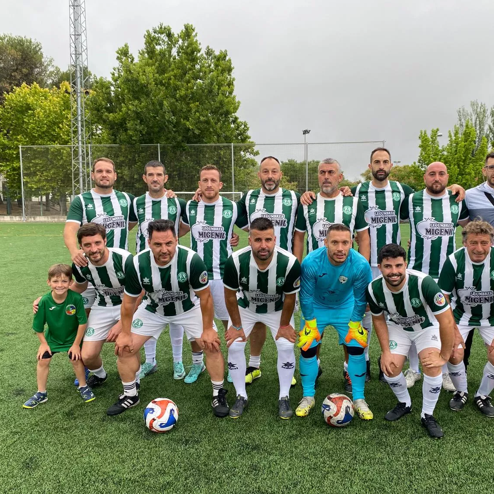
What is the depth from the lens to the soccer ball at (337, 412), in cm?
300.8
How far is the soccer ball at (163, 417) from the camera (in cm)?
294.3
